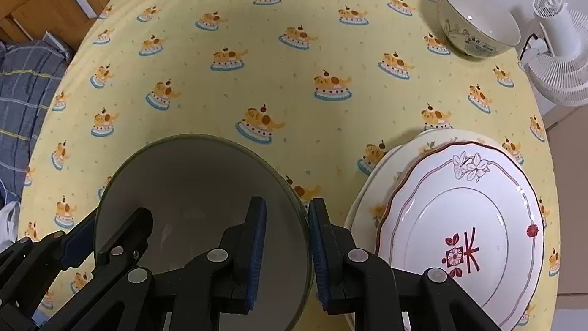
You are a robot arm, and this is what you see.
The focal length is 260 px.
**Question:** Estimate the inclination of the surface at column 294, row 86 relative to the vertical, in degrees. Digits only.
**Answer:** 90

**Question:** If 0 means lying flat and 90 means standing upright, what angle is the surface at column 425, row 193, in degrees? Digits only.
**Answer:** 42

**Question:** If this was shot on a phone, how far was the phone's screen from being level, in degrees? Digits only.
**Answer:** 17

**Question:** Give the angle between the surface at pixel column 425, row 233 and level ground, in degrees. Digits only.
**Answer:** 7

